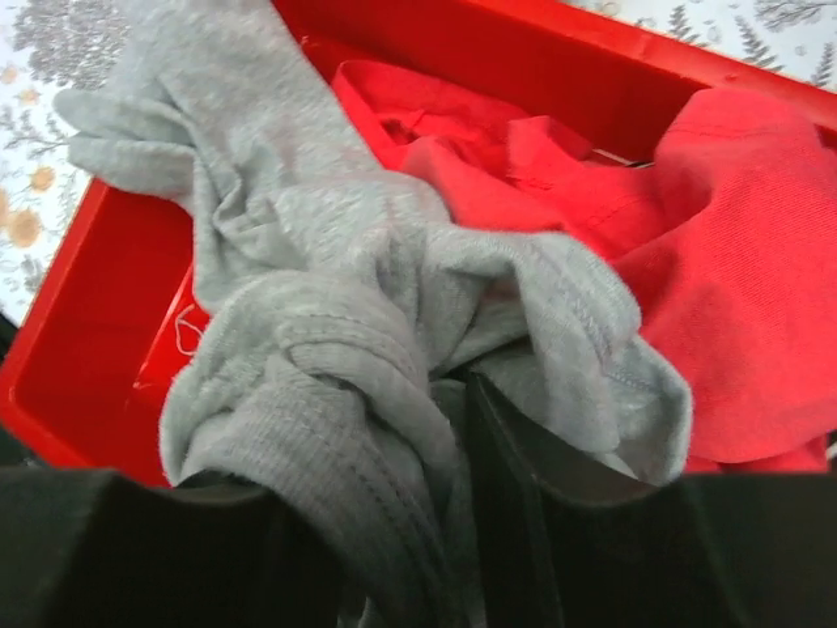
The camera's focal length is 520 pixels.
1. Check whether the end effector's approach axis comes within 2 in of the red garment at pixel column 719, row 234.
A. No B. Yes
A.
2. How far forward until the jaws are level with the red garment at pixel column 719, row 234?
0.4 in
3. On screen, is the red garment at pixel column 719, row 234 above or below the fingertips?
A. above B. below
A.
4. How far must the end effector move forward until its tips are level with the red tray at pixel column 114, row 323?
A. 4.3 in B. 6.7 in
A.
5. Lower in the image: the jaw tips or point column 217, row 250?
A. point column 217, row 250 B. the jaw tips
B.
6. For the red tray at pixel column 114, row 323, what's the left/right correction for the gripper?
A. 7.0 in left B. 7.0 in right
A.
